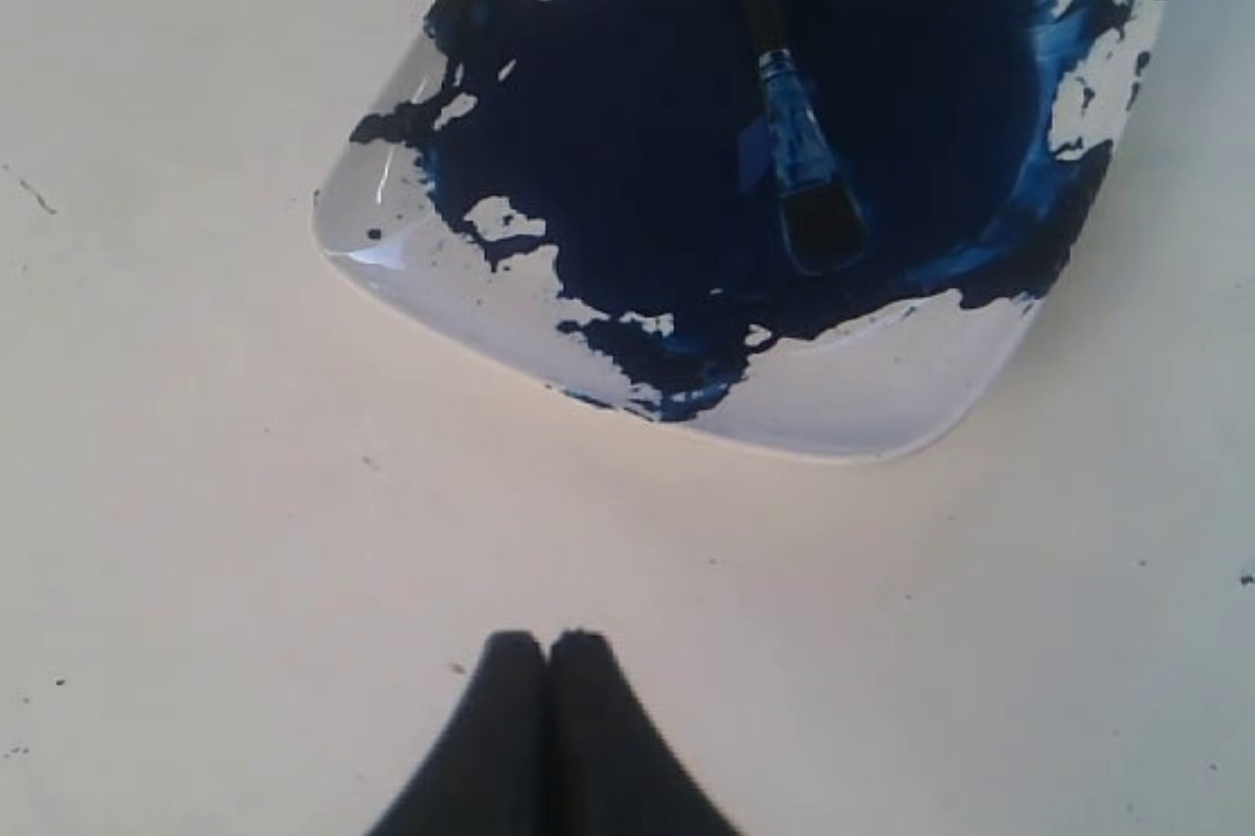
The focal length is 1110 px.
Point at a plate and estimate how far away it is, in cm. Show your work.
Location: (557, 192)
Edge pixels: (318, 193), (1096, 193)
Size in the image = 1096 − 318 = 778 px
Real size ≈ 24.1 cm
Depth = focal length × real size / size in the image = 1110 × 24.1 / 778 = 34.4 cm
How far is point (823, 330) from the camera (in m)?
0.336
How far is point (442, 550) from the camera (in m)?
0.340
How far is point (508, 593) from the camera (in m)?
0.329
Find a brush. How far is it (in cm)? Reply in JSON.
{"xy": [821, 226], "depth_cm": 35.0}
